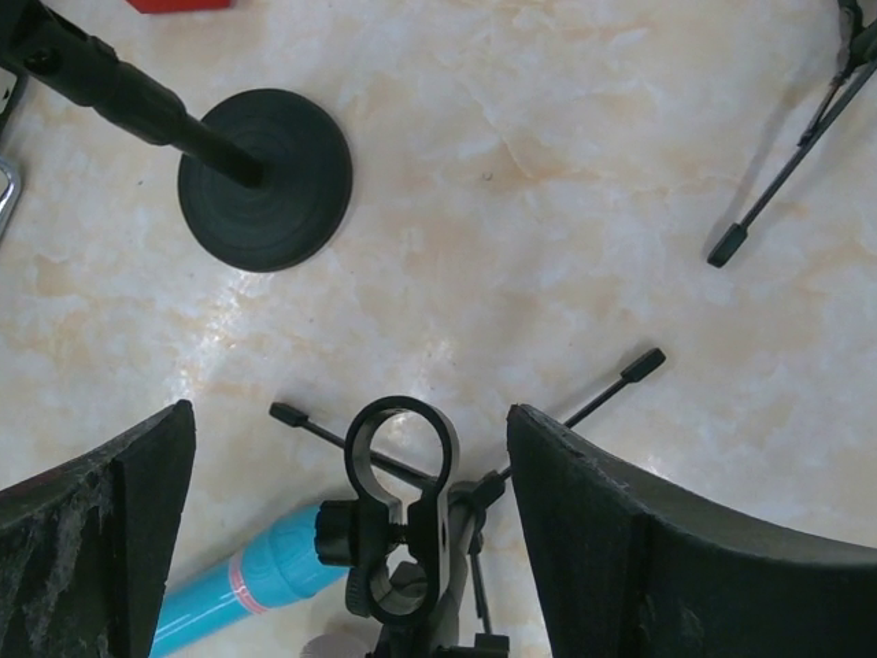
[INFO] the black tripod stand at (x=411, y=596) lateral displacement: right: 0.015m
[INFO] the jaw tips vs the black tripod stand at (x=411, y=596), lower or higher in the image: higher
